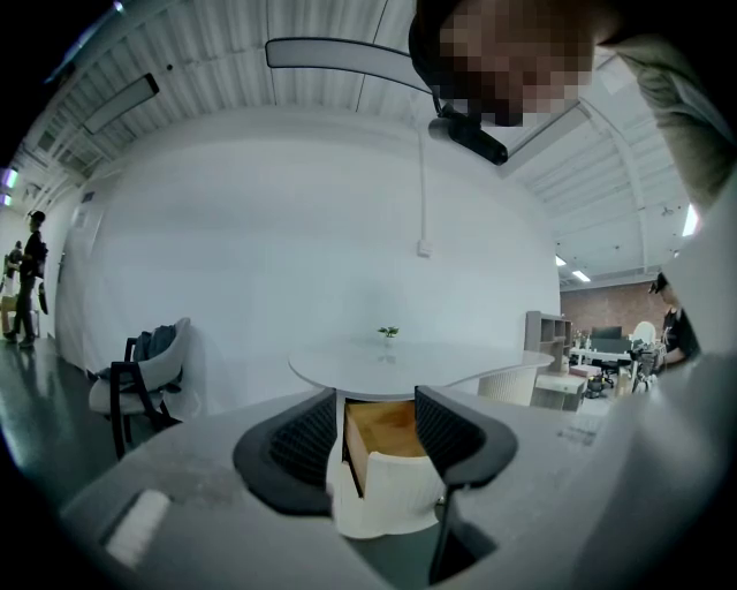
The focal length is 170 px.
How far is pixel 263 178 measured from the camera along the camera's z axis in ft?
2.815

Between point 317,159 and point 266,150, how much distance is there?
38.3 cm

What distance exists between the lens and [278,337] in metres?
0.814

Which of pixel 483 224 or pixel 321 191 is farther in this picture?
pixel 483 224

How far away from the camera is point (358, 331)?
908 mm

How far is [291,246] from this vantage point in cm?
87.1

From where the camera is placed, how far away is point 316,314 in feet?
2.847

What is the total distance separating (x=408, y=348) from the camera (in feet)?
2.958

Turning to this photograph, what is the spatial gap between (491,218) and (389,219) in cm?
94.6

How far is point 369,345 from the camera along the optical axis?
2.924ft

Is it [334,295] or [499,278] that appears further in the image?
[499,278]

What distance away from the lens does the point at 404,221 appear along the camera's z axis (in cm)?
103.2

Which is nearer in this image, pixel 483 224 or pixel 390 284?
pixel 390 284

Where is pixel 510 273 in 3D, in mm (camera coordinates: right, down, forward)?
(1160, -192, 1222)

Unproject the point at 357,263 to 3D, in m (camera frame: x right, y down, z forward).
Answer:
(-0.079, -0.184, 0.942)

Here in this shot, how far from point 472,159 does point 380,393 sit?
204.8 cm

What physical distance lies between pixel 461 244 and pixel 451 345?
69.0cm

